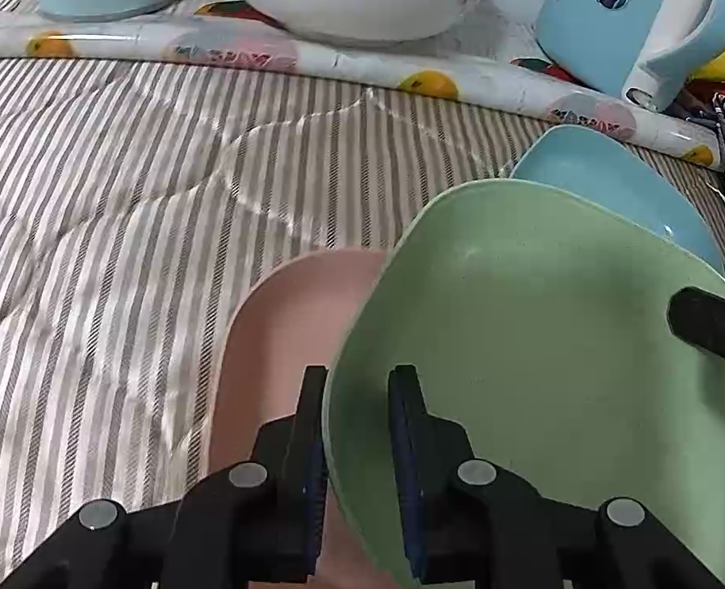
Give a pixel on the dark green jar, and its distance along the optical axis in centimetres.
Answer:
Not in the image.
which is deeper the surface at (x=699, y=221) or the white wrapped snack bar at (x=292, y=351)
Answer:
Can't see any white wrapped snack bar.
What's the camera's distance to the surface at (x=501, y=193) (centimetres)?
Answer:
14.7cm.
